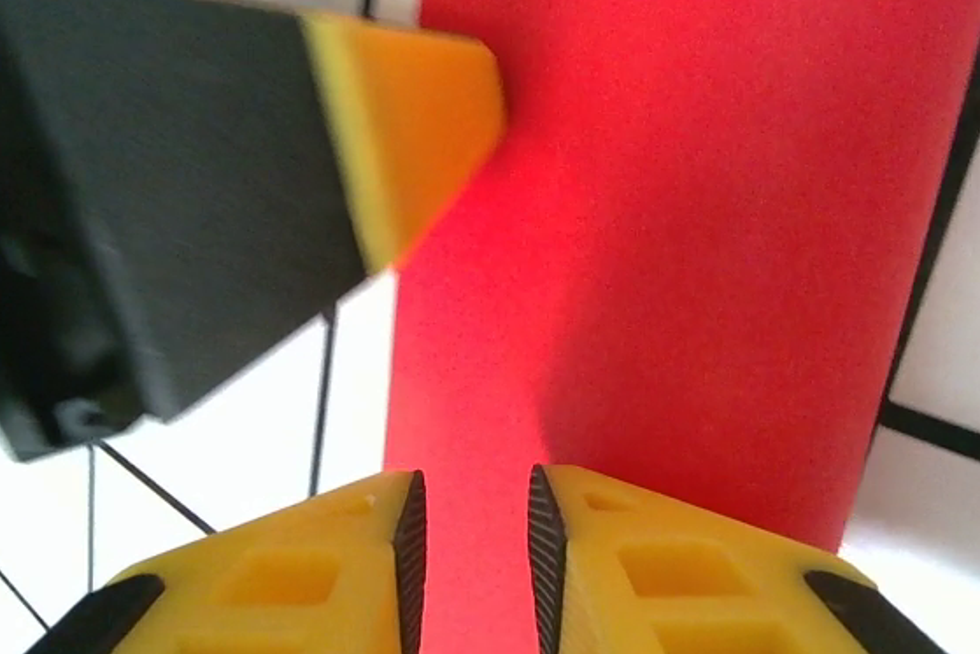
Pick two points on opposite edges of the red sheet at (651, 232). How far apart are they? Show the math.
Physical size ≈ 7.3 cm
Edge pixels: (449, 216), (918, 255)
Size in the image = √((918 - 449)² + (255 - 216)²) = 471 px
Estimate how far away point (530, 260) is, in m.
0.120
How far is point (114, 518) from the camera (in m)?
0.224
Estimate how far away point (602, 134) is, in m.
0.109
